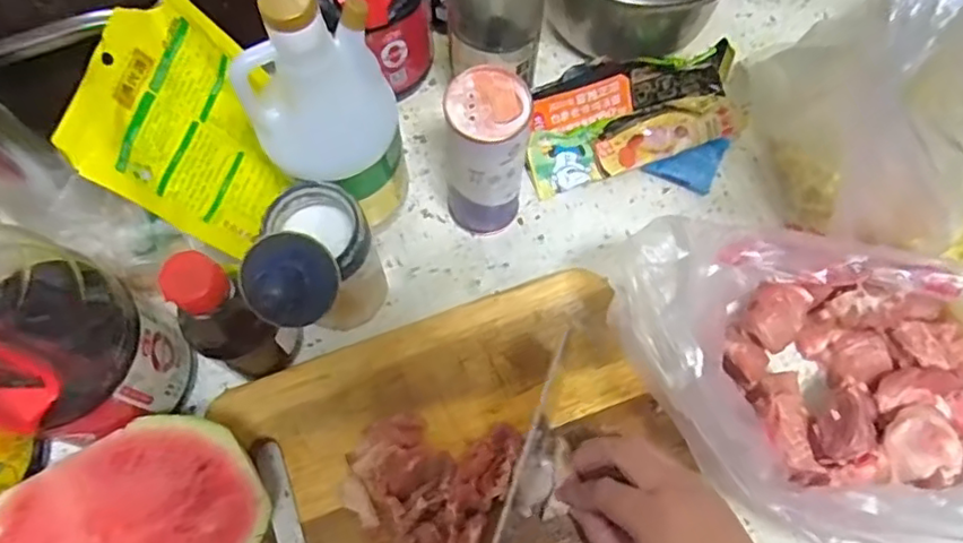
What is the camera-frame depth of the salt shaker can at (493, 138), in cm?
47.2
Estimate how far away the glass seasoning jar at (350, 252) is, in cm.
45.5
